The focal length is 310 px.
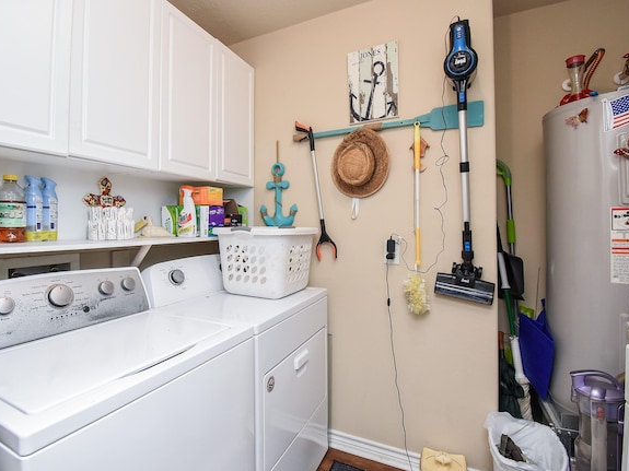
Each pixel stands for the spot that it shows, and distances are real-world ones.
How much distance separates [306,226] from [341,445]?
1320mm

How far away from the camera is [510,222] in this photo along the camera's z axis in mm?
1902

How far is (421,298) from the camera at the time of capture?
5.29ft

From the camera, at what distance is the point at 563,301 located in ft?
5.26

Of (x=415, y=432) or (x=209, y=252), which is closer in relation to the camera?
(x=415, y=432)

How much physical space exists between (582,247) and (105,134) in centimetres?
214

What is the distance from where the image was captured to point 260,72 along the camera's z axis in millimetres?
2039

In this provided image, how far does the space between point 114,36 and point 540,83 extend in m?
2.23

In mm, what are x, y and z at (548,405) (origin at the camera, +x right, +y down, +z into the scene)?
(1217, 891, 1664)

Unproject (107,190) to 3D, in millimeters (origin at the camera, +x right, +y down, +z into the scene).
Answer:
(-1004, -217, 1440)

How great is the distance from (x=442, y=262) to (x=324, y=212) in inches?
28.0

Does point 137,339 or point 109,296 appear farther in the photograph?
point 109,296

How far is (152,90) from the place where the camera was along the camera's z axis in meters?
1.30

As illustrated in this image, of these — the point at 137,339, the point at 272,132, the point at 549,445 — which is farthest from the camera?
the point at 272,132

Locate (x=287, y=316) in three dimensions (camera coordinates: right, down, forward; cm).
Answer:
(-12, 35, 134)

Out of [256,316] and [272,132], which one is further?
[272,132]

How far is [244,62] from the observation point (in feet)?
6.26

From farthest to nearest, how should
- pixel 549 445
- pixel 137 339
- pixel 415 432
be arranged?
pixel 415 432 → pixel 549 445 → pixel 137 339

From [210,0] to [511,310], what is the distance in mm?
2444

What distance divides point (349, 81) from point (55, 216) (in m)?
1.62

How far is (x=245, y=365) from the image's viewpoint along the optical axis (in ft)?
3.46

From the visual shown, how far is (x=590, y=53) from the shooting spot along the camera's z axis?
178 centimetres

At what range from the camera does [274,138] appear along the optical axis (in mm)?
1995
